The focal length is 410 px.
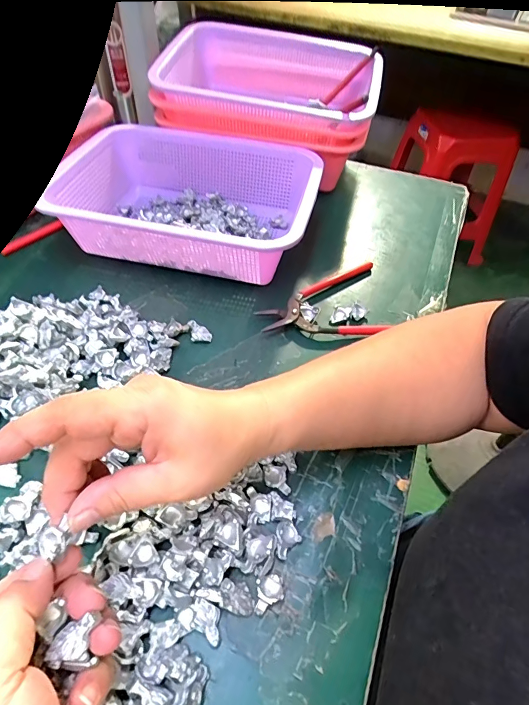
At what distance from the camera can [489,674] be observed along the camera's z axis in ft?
0.497

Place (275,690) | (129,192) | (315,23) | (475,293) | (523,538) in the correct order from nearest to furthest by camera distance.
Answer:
(523,538)
(275,690)
(129,192)
(315,23)
(475,293)

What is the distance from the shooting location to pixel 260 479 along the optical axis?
29.1cm

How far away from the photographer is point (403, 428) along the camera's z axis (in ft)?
0.908

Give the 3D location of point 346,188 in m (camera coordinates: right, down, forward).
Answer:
(0.110, -0.220, 0.544)

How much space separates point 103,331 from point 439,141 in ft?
4.208

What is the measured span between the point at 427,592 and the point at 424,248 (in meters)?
0.384

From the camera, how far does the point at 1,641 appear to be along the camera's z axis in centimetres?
15.4

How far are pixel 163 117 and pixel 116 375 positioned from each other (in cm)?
33.9

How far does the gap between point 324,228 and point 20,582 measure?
437 millimetres

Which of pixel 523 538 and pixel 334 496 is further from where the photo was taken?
pixel 334 496

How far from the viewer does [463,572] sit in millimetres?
187

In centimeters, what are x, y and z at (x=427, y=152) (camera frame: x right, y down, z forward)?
(52.2, -64.0, 129.6)

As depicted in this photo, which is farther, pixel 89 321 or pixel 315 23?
pixel 315 23

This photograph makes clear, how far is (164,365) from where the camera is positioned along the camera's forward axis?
350mm

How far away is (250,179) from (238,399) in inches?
13.60

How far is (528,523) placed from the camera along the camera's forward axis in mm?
175

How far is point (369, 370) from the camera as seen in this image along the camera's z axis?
271 mm

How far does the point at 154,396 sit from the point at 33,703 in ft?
0.395

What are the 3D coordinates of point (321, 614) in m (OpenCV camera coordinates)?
(0.034, 0.157, 0.243)

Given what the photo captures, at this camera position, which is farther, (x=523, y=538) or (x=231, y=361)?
(x=231, y=361)

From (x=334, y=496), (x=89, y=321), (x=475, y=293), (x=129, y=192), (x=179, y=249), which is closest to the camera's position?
(x=334, y=496)

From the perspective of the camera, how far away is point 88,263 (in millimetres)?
436
